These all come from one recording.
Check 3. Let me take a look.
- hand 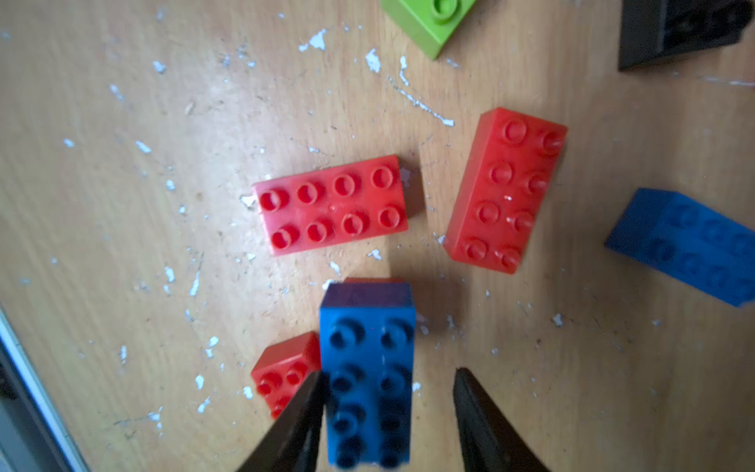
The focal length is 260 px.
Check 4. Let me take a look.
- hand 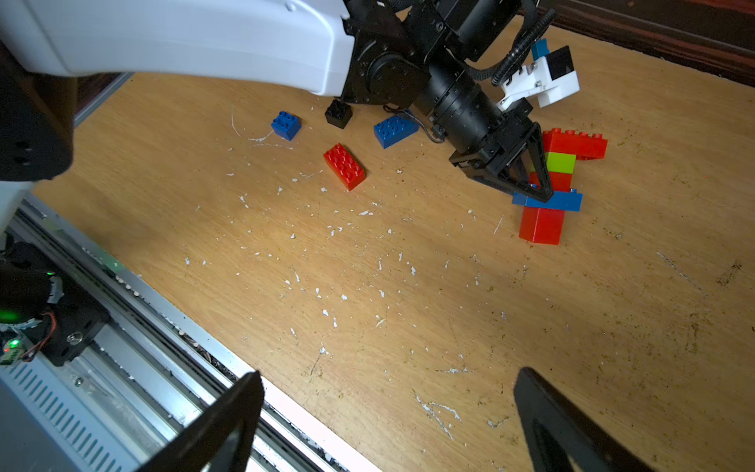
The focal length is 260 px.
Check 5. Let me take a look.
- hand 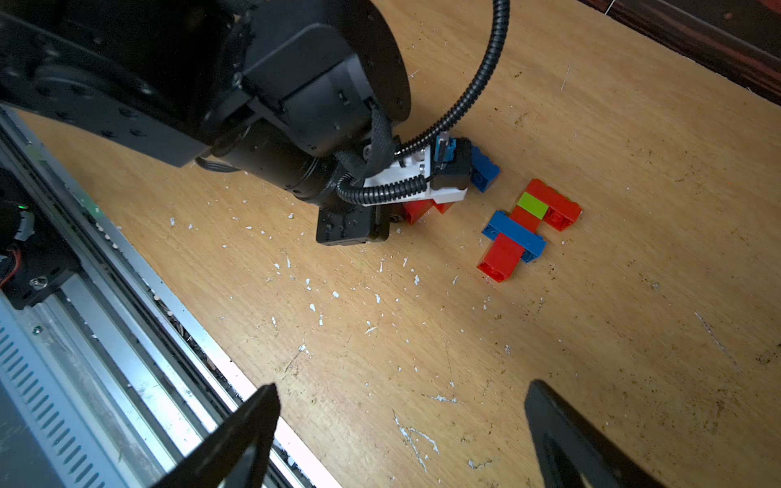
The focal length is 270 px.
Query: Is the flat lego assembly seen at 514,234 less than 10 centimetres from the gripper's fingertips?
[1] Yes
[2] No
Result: 2
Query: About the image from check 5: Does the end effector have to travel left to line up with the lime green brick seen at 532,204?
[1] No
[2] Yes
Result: 1
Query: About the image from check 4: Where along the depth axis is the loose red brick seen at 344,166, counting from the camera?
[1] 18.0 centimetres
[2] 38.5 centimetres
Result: 2
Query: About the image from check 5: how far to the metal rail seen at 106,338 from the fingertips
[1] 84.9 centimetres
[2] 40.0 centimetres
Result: 2
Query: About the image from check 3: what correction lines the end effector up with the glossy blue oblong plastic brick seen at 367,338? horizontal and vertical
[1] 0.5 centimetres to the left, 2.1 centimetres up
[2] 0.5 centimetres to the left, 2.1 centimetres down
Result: 1
